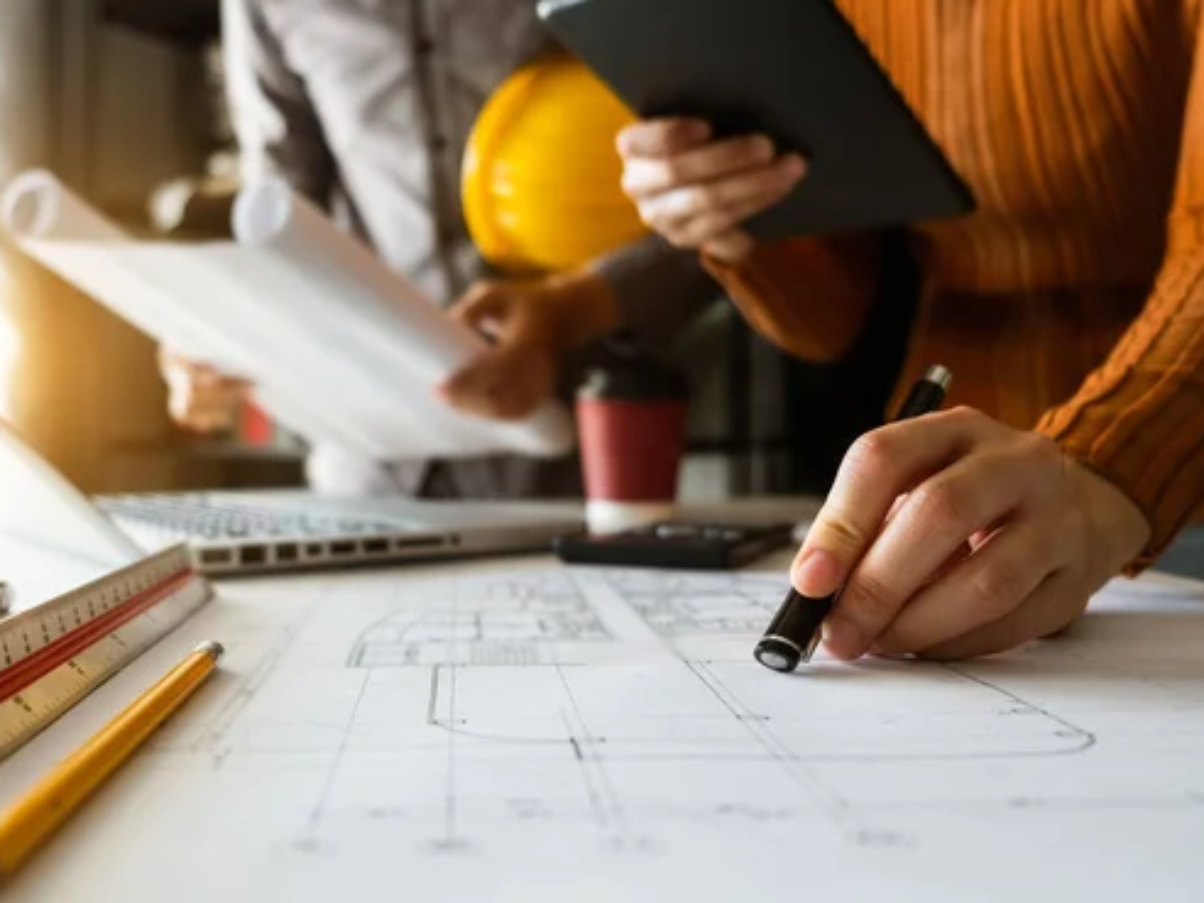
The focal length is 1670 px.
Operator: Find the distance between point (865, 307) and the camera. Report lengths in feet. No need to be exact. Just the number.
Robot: 4
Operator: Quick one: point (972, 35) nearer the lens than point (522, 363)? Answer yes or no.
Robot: Yes
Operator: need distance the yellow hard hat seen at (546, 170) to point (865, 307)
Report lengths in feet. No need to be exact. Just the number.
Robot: 1
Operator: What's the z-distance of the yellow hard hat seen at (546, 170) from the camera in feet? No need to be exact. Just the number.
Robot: 4
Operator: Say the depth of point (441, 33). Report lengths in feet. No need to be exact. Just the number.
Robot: 5
